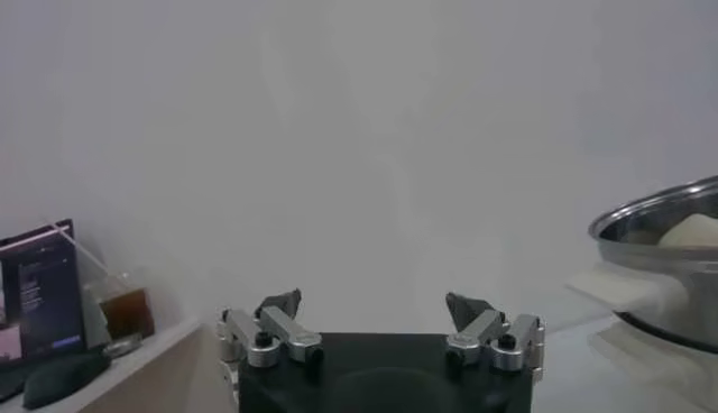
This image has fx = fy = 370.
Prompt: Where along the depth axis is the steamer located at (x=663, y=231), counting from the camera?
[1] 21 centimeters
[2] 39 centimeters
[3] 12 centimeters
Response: [2] 39 centimeters

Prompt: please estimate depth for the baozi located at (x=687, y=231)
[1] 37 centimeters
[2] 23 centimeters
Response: [1] 37 centimeters

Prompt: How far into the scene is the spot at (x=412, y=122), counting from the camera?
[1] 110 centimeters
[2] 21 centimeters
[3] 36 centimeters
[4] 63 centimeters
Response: [4] 63 centimeters

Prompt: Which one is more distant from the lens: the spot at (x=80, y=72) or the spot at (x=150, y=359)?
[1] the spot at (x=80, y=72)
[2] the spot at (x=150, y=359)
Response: [1] the spot at (x=80, y=72)

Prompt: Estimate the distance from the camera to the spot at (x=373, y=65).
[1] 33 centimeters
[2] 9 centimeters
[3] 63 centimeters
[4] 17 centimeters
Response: [3] 63 centimeters

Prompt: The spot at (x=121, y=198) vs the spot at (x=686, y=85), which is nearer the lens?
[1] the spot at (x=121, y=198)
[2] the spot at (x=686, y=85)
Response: [2] the spot at (x=686, y=85)

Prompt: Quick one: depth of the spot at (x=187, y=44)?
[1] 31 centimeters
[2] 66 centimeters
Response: [2] 66 centimeters

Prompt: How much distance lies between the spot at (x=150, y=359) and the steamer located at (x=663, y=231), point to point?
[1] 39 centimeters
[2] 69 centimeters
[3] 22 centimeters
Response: [2] 69 centimeters

